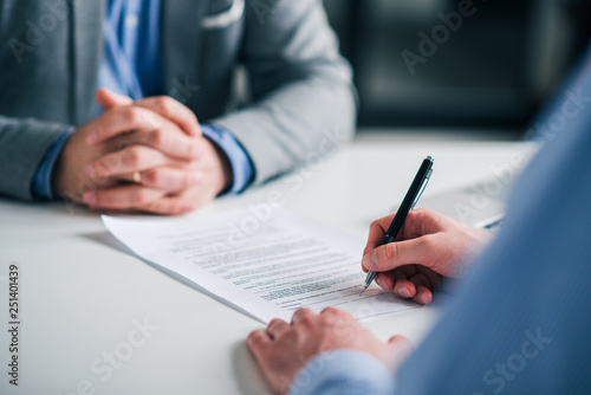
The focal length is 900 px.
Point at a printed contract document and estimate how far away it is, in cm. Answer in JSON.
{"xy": [259, 261], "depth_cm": 85.5}
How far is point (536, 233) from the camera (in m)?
0.545
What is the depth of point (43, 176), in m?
0.988
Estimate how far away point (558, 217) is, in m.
0.542
